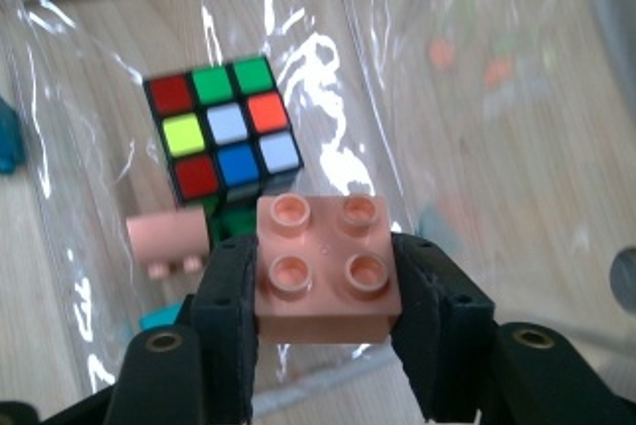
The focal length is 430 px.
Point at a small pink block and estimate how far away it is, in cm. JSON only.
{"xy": [166, 238], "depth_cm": 18.1}
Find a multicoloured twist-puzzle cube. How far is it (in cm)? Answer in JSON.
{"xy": [222, 123], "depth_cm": 18.0}
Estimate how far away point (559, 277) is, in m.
0.276
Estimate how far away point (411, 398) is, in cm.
24.2
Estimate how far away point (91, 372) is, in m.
0.208
